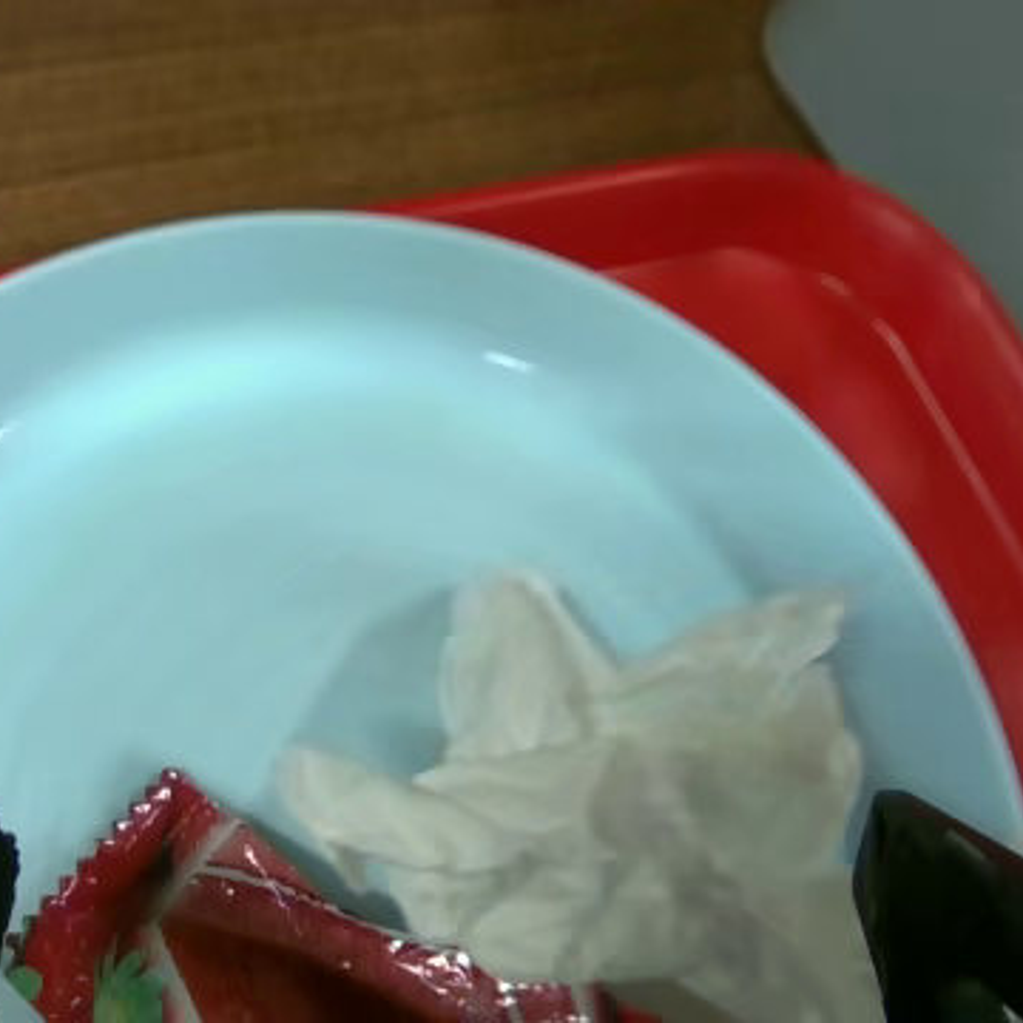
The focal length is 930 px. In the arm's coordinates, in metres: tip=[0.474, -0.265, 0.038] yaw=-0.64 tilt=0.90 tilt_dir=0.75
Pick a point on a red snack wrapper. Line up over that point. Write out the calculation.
Red snack wrapper: at (186, 933)
Going straight down, the gripper lands at: (392, 853)
Offset right in the picture ≈ -0.024 m
Offset up in the picture ≈ -0.009 m
Picture right, in the arm's axes = (cos(yaw), sin(yaw)) = (cos(-0.64), sin(-0.64)) = (0.802, -0.597)
Picture up, in the arm's axes = (-sin(yaw), cos(yaw)) = (0.597, 0.802)
Move = offset right * picture right + offset up * picture up = -0.024 * (0.802, -0.597) + (-0.009) * (0.597, 0.802) = (-0.025, 0.007) m
Target = tip + move = (0.474, -0.265) + (-0.025, 0.007) = (0.449, -0.258) m
Length of the move = sqrt((-0.025)^2 + 0.007^2) = 0.026 m
Lined up before the move (within 0.02 m)? 0.026 >= 0.02, so no
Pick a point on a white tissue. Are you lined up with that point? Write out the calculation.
White tissue: at (609, 848)
Going straight down, the gripper lands at: (392, 853)
Offset right in the picture ≈ 0.027 m
Offset up in the picture ≈ 0.001 m
Picture right, in the arm's axes = (cos(yaw), sin(yaw)) = (cos(-0.64), sin(-0.64)) = (0.802, -0.597)
Picture up, in the arm's axes = (-sin(yaw), cos(yaw)) = (0.597, 0.802)
Move = offset right * picture right + offset up * picture up = 0.027 * (0.802, -0.597) + 0.001 * (0.597, 0.802) = (0.022, -0.015) m
Target = tip + move = (0.474, -0.265) + (0.022, -0.015) = (0.496, -0.280) m
Length of the move = sqrt(0.022^2 + (-0.015)^2) = 0.027 m
Lined up (within 0.02 m)? 0.027 >= 0.02, so no
